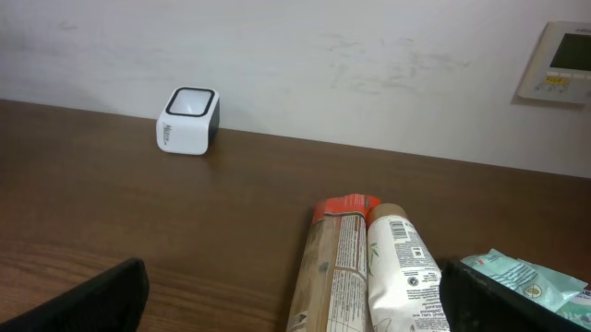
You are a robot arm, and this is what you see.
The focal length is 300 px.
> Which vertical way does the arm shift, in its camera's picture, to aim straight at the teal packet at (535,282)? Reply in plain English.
Down, in the image.
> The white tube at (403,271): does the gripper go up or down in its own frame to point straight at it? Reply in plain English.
Go down.
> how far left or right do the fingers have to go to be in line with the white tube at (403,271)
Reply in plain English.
My estimate is 3.4 in right.
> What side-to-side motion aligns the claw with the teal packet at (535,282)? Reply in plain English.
Maybe 7.9 in right.
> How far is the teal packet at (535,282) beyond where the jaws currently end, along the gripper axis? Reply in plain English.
4.4 in or so.
